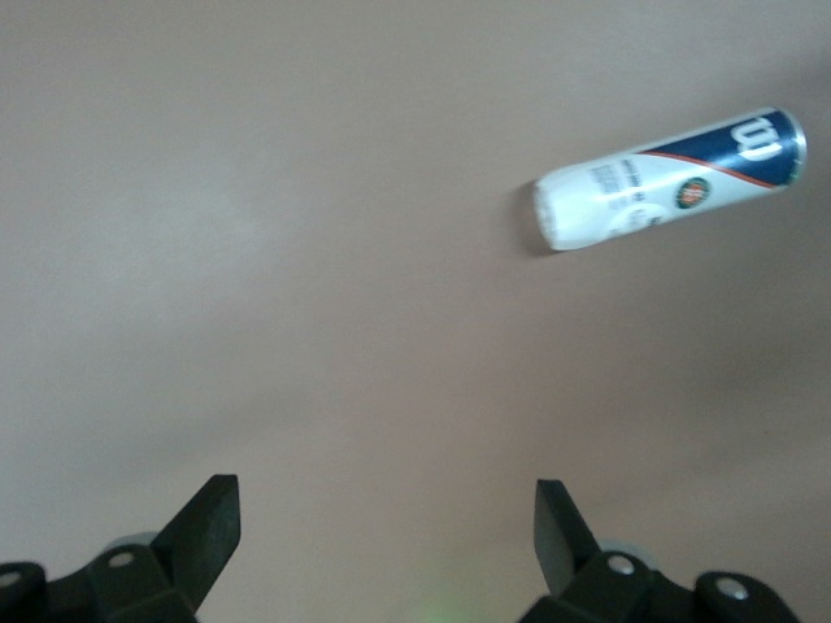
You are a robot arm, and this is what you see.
- move to the can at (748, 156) in tool frame: Right 0.286m, up 0.174m, forward 0.270m.
